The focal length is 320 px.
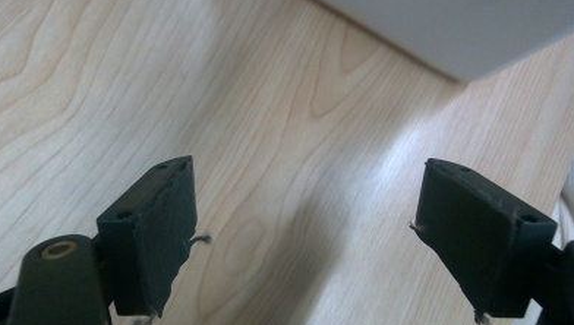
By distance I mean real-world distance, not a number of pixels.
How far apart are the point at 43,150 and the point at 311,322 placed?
13.2 cm

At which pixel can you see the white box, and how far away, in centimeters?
(464, 28), 13.0 centimeters

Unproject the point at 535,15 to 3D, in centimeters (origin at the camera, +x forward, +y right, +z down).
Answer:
(11.1, 8.5, -5.0)

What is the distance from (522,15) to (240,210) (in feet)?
0.415

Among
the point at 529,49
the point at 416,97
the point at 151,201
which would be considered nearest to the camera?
the point at 151,201

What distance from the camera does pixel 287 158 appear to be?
0.143 metres

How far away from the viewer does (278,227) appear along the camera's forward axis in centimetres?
13.6

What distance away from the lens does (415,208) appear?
14.8 centimetres

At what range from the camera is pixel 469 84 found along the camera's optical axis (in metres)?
0.166

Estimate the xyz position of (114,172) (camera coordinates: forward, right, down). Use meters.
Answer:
(0.130, -0.072, 0.004)

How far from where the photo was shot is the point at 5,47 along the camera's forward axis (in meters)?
0.133

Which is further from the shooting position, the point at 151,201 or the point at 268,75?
the point at 268,75

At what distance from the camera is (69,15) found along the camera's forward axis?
14.0 centimetres

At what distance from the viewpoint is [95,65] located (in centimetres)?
13.7

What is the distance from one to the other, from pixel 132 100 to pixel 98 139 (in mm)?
22

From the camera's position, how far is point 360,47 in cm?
16.0

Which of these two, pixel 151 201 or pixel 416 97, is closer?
pixel 151 201

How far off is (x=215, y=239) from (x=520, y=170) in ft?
0.498
